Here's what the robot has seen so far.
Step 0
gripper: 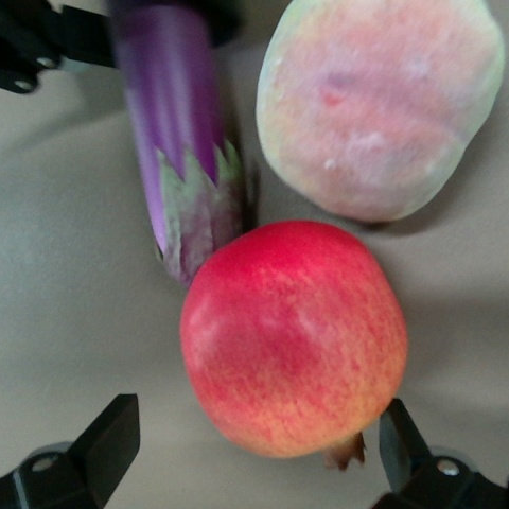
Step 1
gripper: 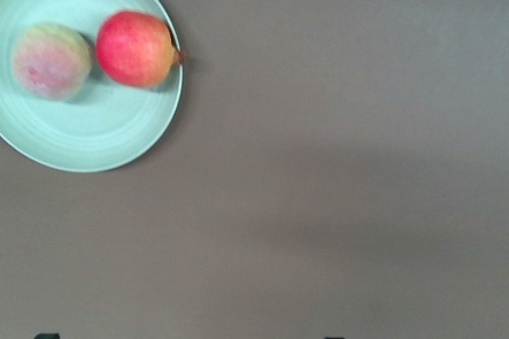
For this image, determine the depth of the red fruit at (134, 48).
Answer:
41.8 cm
